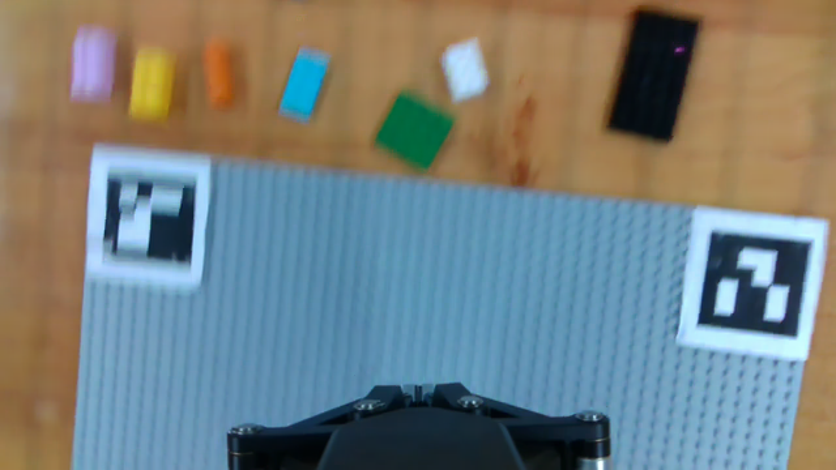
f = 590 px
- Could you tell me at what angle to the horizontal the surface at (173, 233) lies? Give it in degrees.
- 0 degrees
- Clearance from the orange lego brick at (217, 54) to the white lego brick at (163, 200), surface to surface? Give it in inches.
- 1.8 inches
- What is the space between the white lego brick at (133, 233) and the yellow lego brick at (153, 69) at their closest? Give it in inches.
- 1.7 inches
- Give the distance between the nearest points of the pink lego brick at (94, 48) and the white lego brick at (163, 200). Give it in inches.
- 2.1 inches
